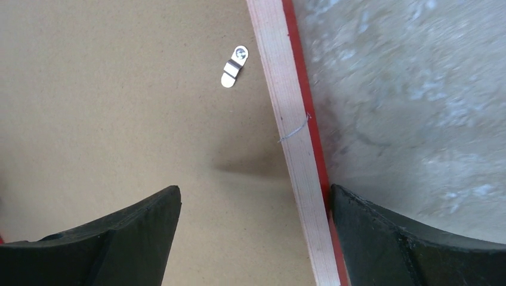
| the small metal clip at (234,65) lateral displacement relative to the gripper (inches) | left 0.4 |
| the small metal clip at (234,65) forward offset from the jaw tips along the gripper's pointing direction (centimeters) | 5.0 |
